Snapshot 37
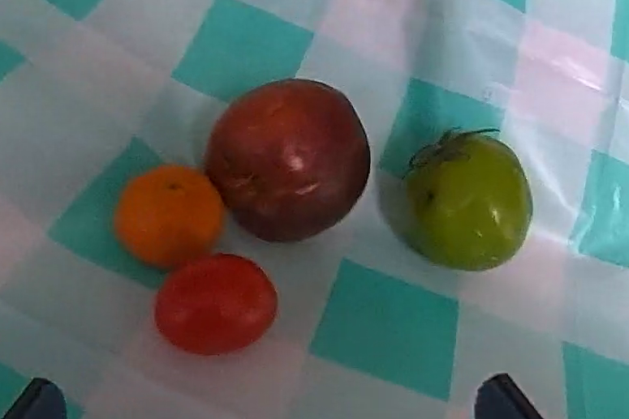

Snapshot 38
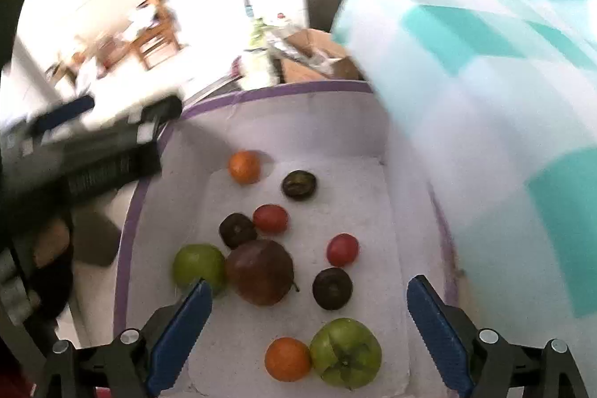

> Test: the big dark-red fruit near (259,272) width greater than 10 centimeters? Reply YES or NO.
NO
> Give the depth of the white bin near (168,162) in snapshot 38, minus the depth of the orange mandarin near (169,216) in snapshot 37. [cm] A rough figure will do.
9 centimeters
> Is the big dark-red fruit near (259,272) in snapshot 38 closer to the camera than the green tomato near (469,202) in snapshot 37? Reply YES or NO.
NO
